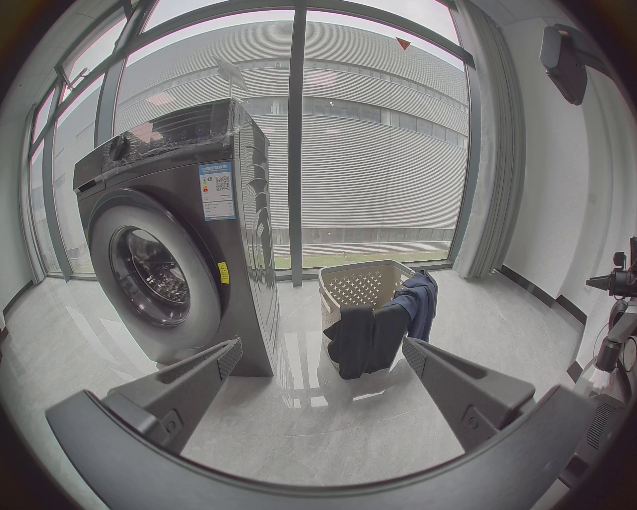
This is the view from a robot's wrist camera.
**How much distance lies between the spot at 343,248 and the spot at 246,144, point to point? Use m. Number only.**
1.020

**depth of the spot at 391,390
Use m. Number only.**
0.509

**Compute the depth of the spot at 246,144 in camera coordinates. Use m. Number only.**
0.317

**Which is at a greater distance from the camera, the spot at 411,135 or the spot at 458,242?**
spot at 458,242

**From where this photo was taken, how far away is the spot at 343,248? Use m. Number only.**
1.260

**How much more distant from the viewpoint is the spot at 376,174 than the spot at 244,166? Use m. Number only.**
0.745

